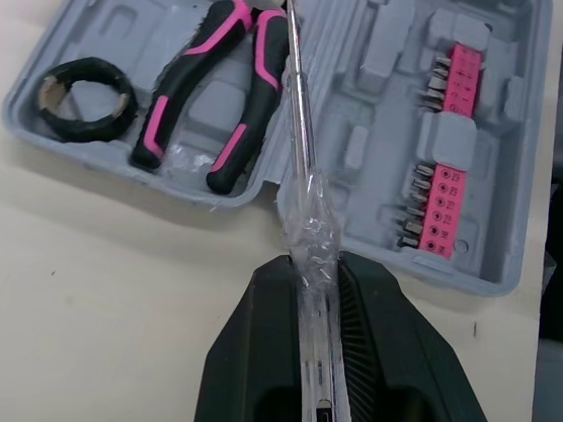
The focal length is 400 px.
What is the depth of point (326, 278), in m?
0.089
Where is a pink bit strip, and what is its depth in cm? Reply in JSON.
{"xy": [241, 12], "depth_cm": 20.2}
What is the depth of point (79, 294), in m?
0.180
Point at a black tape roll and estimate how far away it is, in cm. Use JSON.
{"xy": [93, 70], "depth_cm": 18.9}
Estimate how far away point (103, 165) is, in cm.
17.6
